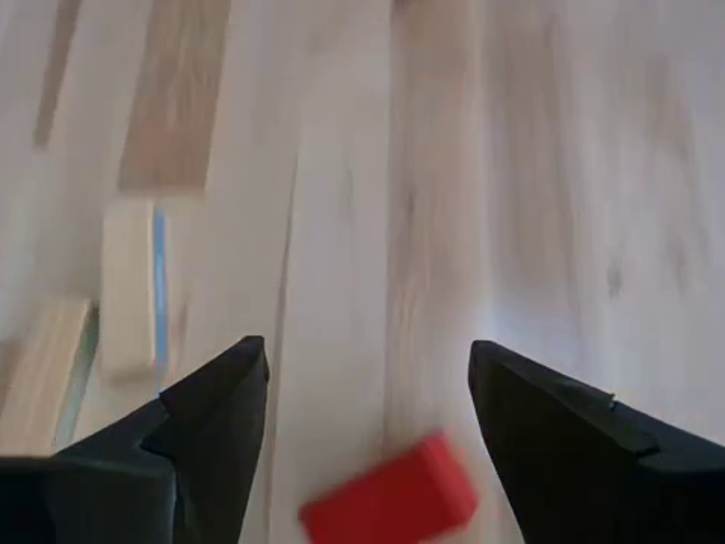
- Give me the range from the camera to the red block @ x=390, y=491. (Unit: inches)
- About 6.7in.
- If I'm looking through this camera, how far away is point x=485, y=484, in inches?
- About 7.3in.
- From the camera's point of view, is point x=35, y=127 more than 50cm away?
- Nope.
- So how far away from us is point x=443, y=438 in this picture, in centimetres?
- About 18.9cm.
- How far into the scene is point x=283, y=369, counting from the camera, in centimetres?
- About 20.4cm.
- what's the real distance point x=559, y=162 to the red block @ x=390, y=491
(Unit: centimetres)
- About 15.6cm.
